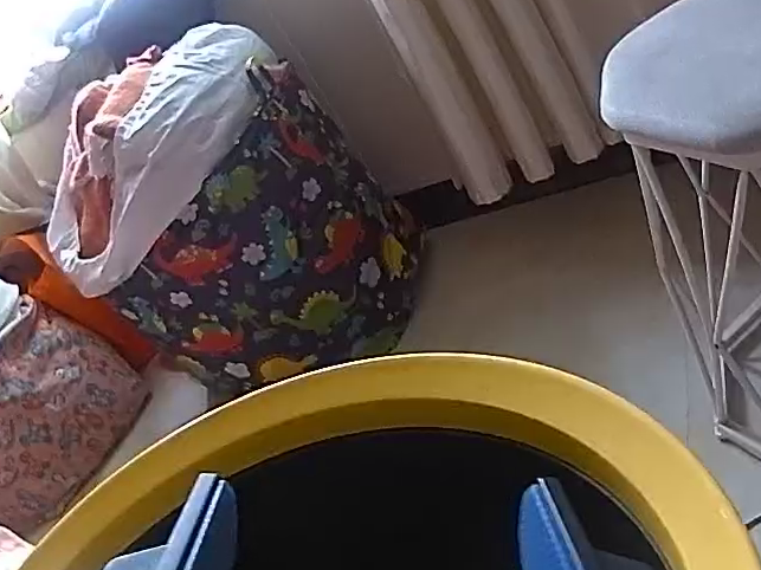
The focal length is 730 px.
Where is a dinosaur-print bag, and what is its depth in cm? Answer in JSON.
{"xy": [287, 269], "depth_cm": 115.0}
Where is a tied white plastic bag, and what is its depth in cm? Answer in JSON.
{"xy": [194, 108], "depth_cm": 103.7}
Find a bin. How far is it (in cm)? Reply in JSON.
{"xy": [379, 481], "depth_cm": 27.9}
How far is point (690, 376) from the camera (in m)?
0.89
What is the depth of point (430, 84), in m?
1.12
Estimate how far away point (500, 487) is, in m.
0.26
